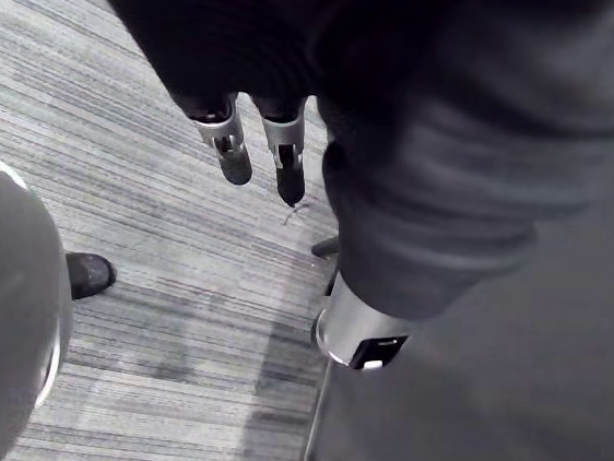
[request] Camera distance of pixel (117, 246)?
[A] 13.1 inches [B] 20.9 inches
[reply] B
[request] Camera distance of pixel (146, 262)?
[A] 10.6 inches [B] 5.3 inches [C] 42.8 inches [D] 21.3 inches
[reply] D
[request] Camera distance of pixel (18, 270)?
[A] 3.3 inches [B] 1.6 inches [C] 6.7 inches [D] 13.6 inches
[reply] C
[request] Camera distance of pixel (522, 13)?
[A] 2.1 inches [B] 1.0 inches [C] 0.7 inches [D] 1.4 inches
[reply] D
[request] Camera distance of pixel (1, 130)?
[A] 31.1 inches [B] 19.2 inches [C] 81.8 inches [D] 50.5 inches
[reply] B
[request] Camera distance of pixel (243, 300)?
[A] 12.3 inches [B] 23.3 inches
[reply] B
